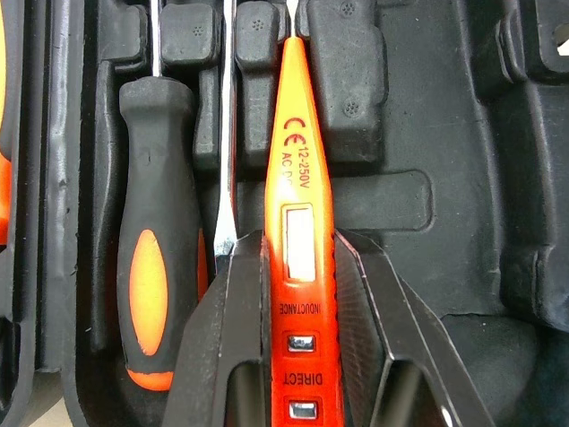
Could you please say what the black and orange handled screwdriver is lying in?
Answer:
A black moulded tool case
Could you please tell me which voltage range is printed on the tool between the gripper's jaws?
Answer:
12-250V
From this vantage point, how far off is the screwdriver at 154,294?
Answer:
9.1cm
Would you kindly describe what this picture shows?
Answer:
A gripper's dark jaws are around an orange voltage tester in a black moulded tool case, with a black and orange handled screwdriver beside it.
